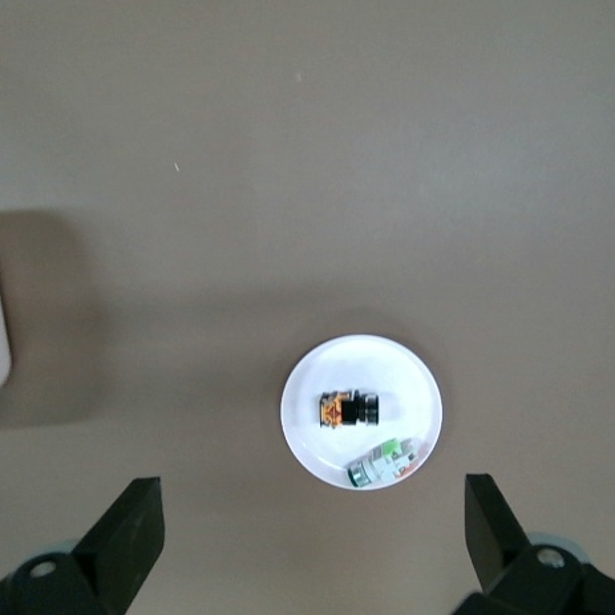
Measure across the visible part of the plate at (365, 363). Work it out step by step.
Actual span ~ 18.6 cm
Edge pixels: (280, 412), (441, 412)
Span in the image = 441 - 280 = 161 px
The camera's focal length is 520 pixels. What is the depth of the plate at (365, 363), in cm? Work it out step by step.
Depth = focal length * actual span / span in the image = 520 * 18.6 / 161 = 60.1 cm
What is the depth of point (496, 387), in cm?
59.7
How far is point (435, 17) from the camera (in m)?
0.543
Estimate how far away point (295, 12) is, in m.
0.547
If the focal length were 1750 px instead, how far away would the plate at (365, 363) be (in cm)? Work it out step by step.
Depth = focal length * actual span / span in the image = 1750 * 18.6 / 161 = 202.2 cm
